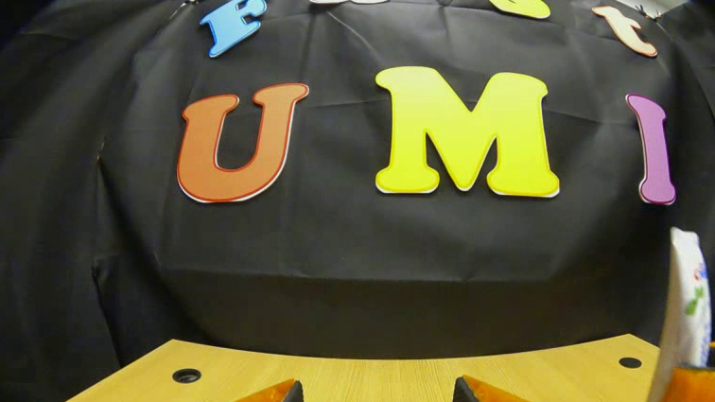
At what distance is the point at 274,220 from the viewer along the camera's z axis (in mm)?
538

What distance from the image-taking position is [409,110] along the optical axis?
548 mm

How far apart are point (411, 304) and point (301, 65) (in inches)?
24.27

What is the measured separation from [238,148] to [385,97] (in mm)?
312

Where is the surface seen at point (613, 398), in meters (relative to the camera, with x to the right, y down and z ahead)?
(0.354, 0.283, 0.210)

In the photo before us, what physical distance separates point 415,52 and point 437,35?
0.085 metres

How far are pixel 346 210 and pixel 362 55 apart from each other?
0.396m

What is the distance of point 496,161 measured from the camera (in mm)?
507

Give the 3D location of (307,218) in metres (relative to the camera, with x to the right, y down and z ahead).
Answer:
(-0.088, 0.032, 0.532)

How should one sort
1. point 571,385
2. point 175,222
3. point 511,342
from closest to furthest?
point 571,385 → point 511,342 → point 175,222

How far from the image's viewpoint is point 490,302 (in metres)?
0.459

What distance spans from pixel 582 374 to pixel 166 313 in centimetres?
83.5

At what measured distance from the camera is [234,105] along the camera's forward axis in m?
0.616

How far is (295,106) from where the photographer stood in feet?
1.962

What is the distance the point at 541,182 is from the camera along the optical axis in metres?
0.484

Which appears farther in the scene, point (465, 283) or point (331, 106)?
point (331, 106)

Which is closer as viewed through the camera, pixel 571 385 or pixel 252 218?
pixel 571 385

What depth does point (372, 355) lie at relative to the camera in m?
0.472

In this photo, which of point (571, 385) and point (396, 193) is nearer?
point (571, 385)

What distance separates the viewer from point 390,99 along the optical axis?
564 millimetres

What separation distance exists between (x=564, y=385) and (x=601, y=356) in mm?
155

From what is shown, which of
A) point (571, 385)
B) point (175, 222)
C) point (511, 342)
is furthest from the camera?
point (175, 222)

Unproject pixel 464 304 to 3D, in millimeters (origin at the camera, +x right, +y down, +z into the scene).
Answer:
(184, 196, 465)
